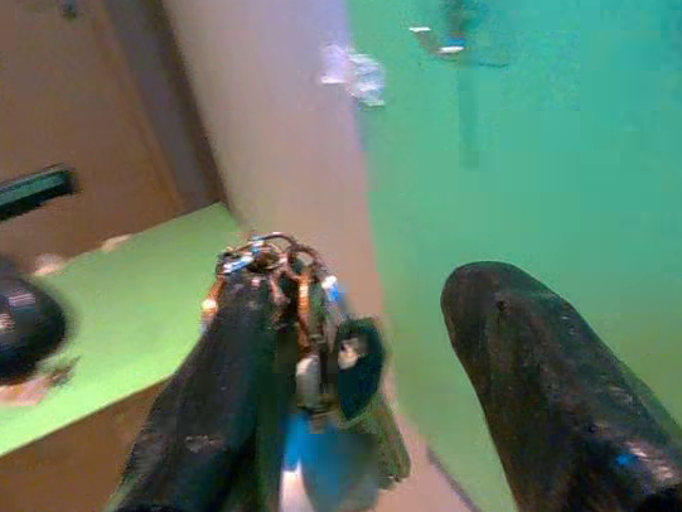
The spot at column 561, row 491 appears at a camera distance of 6.4 cm.
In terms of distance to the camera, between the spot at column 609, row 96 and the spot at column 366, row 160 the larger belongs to the spot at column 366, row 160.
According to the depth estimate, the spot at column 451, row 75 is 21.4 cm from the camera.
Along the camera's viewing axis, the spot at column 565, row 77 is 16.4 cm out.
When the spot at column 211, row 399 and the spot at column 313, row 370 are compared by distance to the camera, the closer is the spot at column 211, row 399.
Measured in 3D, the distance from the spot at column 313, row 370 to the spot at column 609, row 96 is 12.1 cm.
